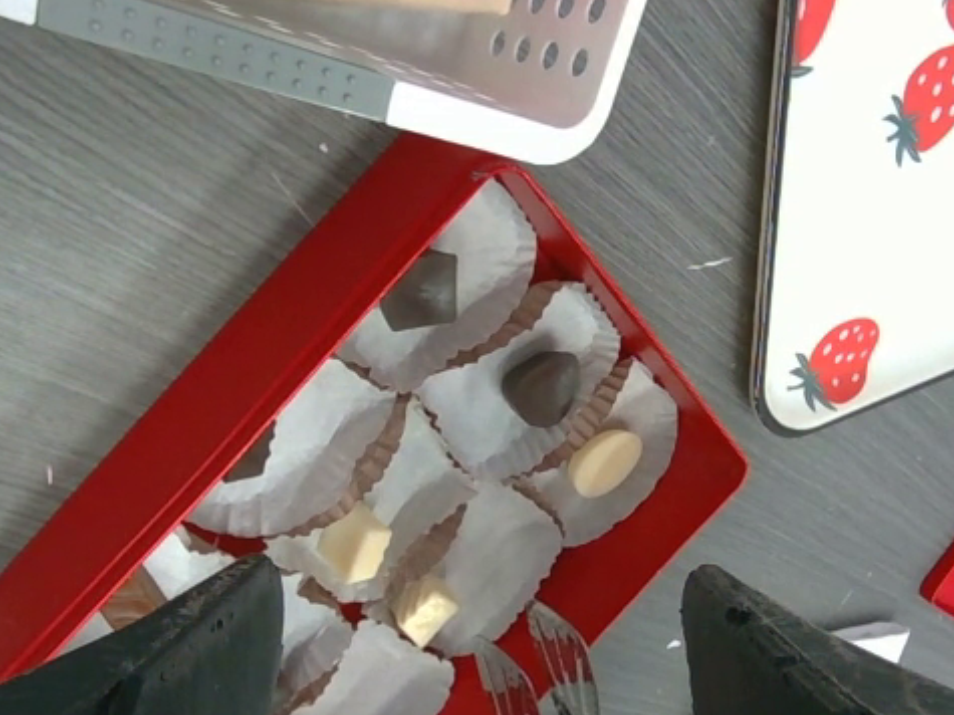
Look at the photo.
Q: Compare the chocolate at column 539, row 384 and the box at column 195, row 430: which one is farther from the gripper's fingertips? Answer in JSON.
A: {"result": "chocolate"}
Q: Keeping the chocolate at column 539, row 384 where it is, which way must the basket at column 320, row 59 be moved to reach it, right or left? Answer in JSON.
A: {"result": "right"}
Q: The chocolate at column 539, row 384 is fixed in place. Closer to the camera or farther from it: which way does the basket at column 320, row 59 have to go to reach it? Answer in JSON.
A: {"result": "farther"}
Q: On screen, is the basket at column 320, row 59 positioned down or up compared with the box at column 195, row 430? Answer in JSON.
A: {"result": "up"}
